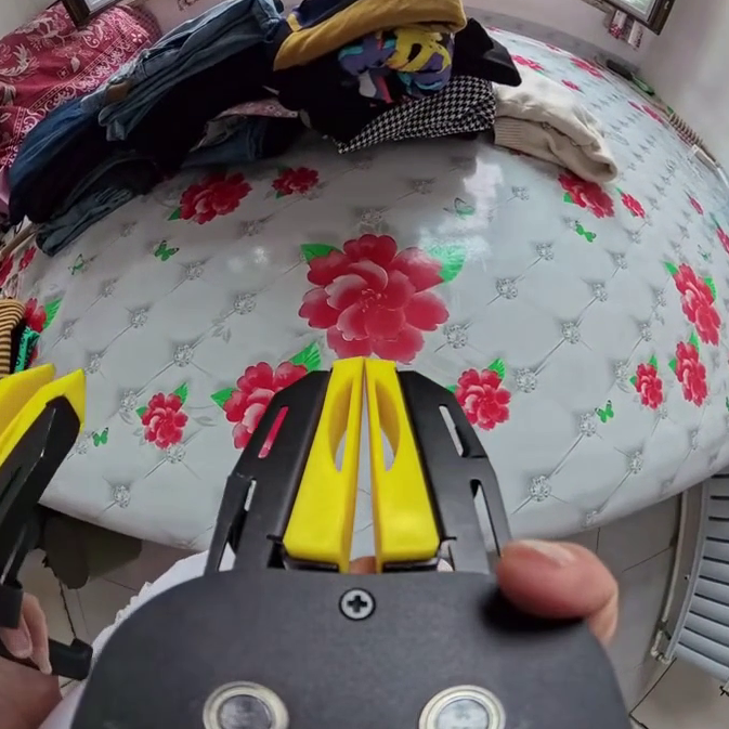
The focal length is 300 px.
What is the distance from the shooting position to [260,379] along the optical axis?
434 millimetres

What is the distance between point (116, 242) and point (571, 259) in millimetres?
970

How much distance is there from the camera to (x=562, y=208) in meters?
0.54

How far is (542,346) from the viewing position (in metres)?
0.45

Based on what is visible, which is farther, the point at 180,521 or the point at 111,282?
the point at 111,282

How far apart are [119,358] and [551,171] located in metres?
1.02

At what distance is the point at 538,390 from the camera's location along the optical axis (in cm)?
42.8

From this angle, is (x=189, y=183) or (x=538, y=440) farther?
(x=189, y=183)

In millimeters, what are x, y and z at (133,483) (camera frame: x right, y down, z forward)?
(-372, 194, 382)

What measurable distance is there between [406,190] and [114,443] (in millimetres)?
710

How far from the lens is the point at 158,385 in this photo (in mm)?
431

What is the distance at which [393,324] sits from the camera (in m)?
0.46

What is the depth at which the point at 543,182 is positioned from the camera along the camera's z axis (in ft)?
1.82

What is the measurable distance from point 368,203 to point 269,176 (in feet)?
0.75

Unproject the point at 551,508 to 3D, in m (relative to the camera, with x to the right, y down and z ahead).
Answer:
(0.284, 0.214, 0.379)

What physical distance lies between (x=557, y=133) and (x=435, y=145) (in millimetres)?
312

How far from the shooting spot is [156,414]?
41.8 cm

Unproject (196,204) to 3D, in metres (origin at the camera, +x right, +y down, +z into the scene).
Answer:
(-0.354, -0.344, 0.534)

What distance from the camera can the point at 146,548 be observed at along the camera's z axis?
1092mm

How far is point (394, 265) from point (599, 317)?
0.39 meters
